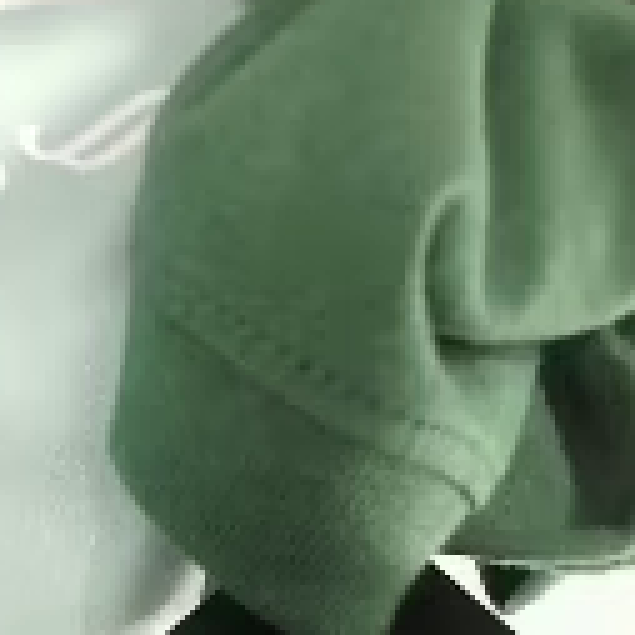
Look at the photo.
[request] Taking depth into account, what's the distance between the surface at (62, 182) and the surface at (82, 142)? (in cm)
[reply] ~0.6 centimetres.
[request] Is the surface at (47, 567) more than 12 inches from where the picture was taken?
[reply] Nope.
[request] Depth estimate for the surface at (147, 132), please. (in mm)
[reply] ~180 millimetres.
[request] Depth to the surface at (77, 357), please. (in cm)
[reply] ~18.6 centimetres.
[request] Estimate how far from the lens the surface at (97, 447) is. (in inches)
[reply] ~7.7 inches.
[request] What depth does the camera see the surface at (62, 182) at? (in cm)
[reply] ~17.1 centimetres.
